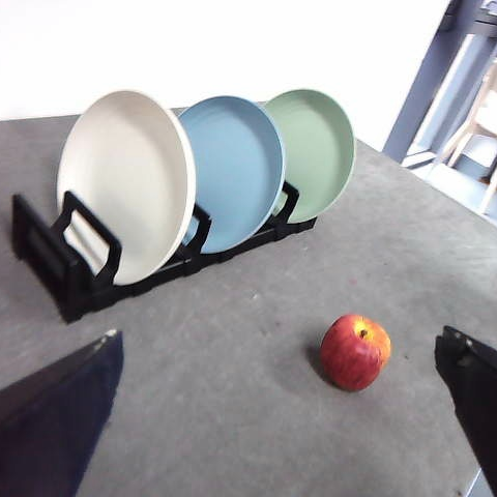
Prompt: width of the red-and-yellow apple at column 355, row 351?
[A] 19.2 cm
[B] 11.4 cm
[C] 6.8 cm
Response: [C] 6.8 cm

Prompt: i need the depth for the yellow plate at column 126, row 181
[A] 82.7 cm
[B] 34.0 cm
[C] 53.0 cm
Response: [C] 53.0 cm

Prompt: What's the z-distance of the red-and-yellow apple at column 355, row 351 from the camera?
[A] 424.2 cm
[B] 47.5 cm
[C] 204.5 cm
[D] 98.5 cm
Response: [B] 47.5 cm

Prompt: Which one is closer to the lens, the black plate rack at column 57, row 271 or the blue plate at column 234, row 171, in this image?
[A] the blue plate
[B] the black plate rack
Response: [B] the black plate rack

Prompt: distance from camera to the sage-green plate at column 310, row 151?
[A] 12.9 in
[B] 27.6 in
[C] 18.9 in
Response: [B] 27.6 in

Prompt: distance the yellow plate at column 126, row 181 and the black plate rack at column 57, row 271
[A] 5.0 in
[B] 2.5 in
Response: [A] 5.0 in

